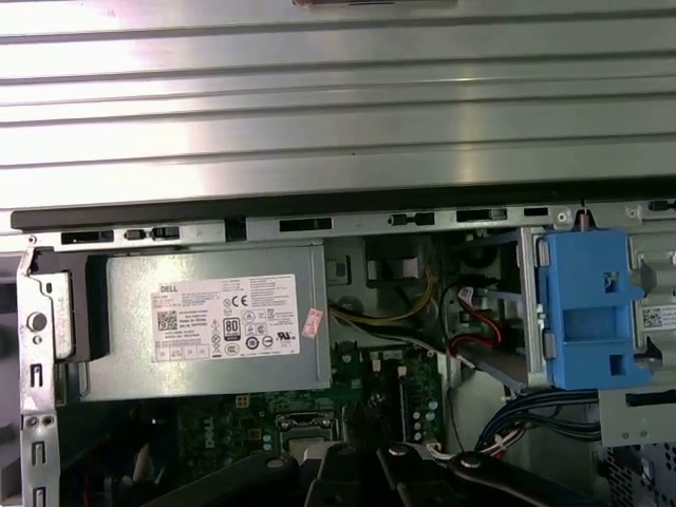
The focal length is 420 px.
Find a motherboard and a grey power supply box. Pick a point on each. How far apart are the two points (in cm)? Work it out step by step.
Motherboard: at (388, 386), depth ≈ 35.8 cm
Grey power supply box: at (207, 322), depth ≈ 22.2 cm
Offset in the image plane ≈ 13.5 cm
Depth offset = 35.8 − 22.2 = 13.6 cm
Total distance = √(offset in the image plane² + depth offset²) = √(13.5² + 13.6²) = 19.2 cm
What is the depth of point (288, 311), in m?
0.223
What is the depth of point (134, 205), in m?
0.210
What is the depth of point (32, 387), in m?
0.206
